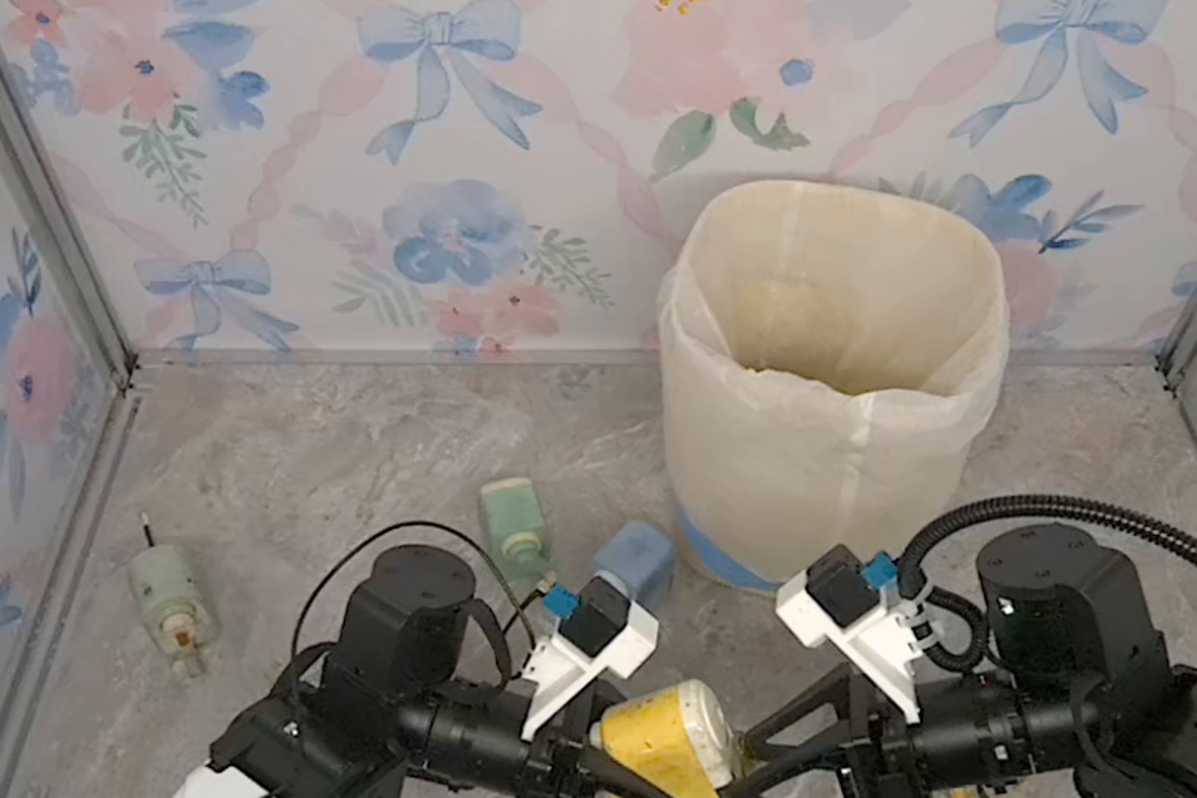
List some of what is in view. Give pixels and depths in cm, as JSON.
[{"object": "pale green pencil sharpener", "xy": [174, 606], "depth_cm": 94.3}]
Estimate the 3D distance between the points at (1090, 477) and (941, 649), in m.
0.643
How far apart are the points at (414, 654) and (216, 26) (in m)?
0.668
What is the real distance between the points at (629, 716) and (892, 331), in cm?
51.8
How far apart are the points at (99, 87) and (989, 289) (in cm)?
79.9
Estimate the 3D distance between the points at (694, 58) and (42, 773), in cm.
83.7
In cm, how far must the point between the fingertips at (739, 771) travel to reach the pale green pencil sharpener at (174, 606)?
53.9
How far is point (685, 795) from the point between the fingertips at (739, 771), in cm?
3.7
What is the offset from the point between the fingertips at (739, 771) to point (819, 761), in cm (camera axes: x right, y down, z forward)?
3.4, -2.0, -5.5
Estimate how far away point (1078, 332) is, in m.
1.249
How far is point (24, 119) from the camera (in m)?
1.019
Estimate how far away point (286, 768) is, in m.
0.551
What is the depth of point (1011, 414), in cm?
119.0
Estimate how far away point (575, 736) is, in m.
0.618
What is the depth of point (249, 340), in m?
1.249
